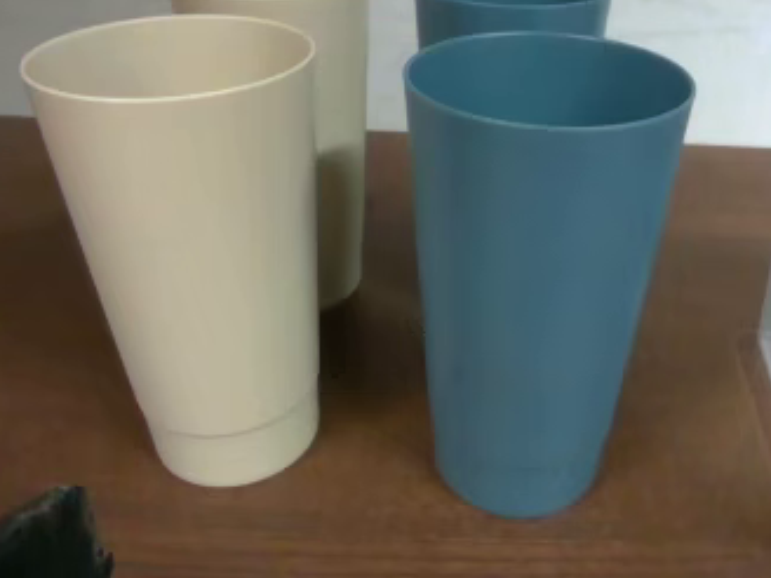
[request] Question for the scene: gripper goes 0.2 m ahead in its facing direction — is the blue cup at (515, 196) still beyond it?
[reply] no
[request] Where is the blue cup at (515, 196) left-right relative to the gripper fingers, and how far? Use m.
[reply] right by 0.012 m
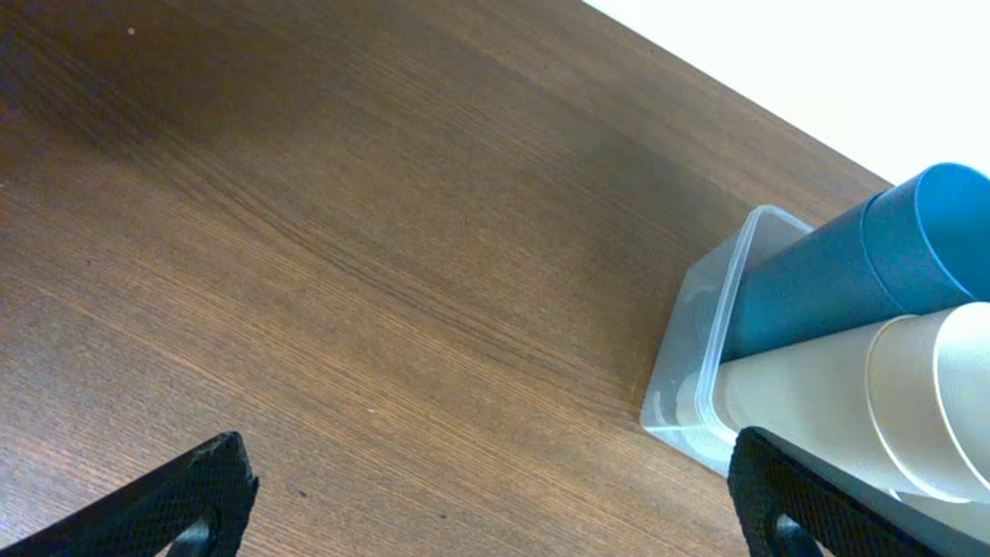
[request] Question for the scene: gripper goes 0.2 m ahead in its facing direction — is the blue cup at (891, 262) still beyond it?
[reply] no
[request] Where is the blue cup at (891, 262) left-right relative to the gripper fingers, and how far? Use m.
[reply] right by 0.213 m
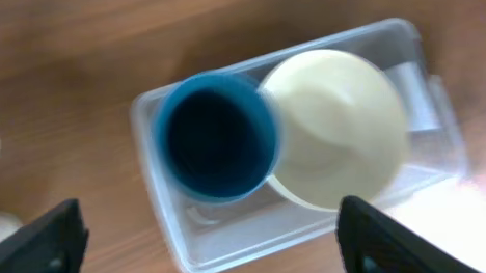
[request] Question for the scene: gripper goes 0.3 m ahead in its facing direction — is the container at (219, 236) still beyond it?
[reply] no
[request] Where is the container at (219, 236) left-right relative to the gripper fingers, and how far? Use m.
[reply] right by 0.006 m
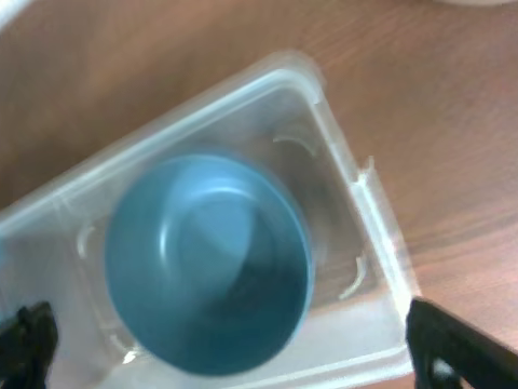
[request] Question for the scene: gripper goes 0.25 m ahead in its facing direction — is the blue bowl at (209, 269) still beyond it?
[reply] no
[request] Where is the container at (17, 266) left-right relative to the gripper fingers, and how far? Use m.
[reply] left by 0.196 m
